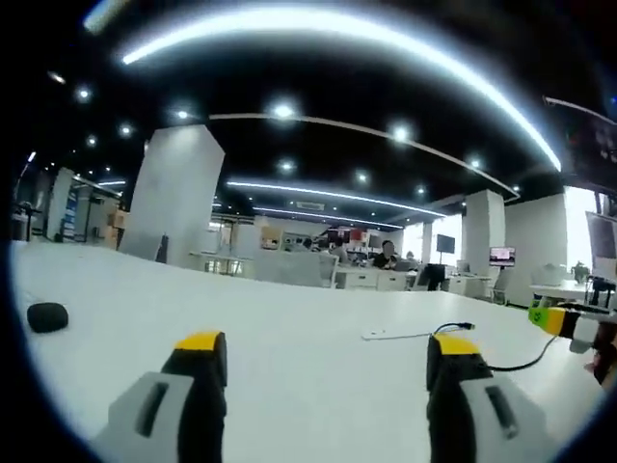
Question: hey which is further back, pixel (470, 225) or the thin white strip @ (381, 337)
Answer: Pixel (470, 225).

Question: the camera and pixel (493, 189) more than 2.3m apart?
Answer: Yep.

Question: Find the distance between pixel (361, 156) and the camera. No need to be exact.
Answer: 3.8m.

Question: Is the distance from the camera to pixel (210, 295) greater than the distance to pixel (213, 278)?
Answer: Nope.

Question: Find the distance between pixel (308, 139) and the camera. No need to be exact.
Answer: 3.4m.

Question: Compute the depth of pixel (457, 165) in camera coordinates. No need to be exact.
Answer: 3.2m.

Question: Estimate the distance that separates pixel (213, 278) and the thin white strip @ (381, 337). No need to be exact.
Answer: 0.8m.

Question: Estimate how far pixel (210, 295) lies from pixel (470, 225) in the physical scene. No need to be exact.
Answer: 4.9m.

